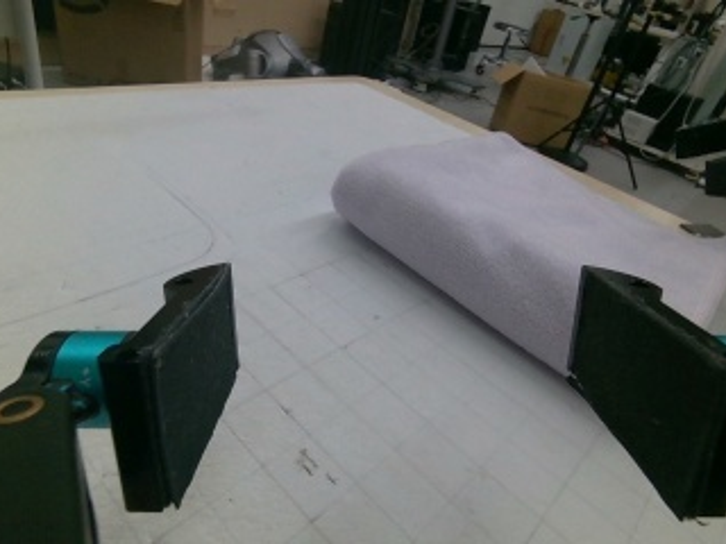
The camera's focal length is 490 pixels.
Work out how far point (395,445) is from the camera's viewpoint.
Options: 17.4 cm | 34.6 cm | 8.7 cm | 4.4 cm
17.4 cm
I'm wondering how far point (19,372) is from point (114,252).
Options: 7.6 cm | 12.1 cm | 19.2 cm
7.6 cm
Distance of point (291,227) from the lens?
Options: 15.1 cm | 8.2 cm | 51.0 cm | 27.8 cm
27.8 cm
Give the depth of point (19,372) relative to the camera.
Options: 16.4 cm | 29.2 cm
16.4 cm
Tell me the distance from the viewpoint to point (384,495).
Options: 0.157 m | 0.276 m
0.157 m
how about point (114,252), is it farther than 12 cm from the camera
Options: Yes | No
Yes
